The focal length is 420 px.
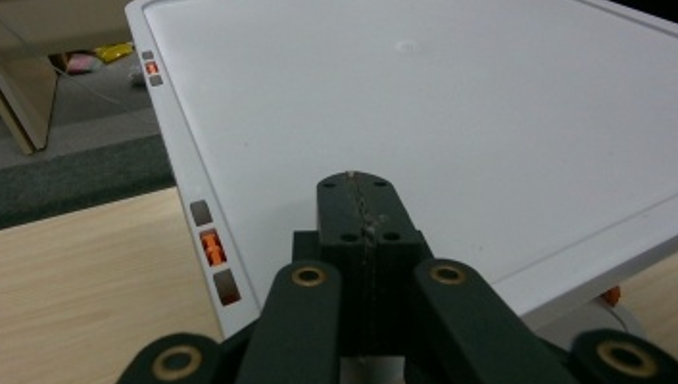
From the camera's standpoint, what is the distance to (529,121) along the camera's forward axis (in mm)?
153

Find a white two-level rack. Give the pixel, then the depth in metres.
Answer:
(448, 95), 0.168 metres

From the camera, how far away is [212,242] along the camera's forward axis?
107mm

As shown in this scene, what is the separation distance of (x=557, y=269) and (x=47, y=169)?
162.7 cm

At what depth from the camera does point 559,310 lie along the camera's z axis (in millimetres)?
85

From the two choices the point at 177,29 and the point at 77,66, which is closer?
the point at 177,29

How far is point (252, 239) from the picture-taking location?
11.0cm

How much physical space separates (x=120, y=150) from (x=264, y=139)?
1.49m

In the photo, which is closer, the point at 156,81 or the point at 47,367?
the point at 156,81

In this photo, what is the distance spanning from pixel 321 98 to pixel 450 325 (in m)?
0.12

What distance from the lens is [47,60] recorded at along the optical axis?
5.577 feet

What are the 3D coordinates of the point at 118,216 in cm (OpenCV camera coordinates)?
(-18.9, 2.1, 34.6)

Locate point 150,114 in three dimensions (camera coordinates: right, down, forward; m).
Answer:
(-0.746, -0.308, 1.602)

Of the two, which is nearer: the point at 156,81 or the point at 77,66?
the point at 156,81

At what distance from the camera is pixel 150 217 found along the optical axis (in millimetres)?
345

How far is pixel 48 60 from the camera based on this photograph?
67.73 inches

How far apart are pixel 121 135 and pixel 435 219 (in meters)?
1.63

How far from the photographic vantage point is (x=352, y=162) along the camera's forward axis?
0.408ft
